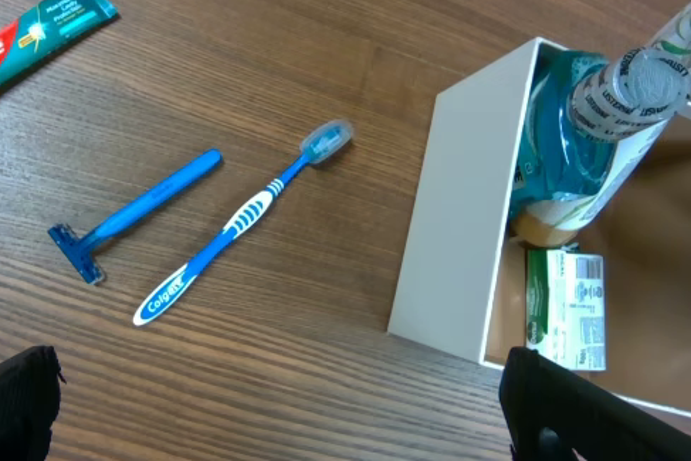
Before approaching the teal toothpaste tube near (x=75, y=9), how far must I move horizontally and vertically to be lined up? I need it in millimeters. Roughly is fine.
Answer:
left by 130, up by 58
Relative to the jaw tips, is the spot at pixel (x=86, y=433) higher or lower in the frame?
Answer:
lower
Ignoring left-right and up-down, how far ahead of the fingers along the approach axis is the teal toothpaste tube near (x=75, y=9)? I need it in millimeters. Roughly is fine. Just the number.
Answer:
241
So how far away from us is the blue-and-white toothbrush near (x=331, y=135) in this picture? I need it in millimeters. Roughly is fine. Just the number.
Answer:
309
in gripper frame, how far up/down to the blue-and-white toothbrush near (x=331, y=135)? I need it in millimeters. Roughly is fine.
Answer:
down by 21
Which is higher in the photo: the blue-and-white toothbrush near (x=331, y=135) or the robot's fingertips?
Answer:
the blue-and-white toothbrush near (x=331, y=135)
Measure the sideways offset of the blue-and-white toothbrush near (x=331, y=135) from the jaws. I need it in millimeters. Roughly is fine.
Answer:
right by 33
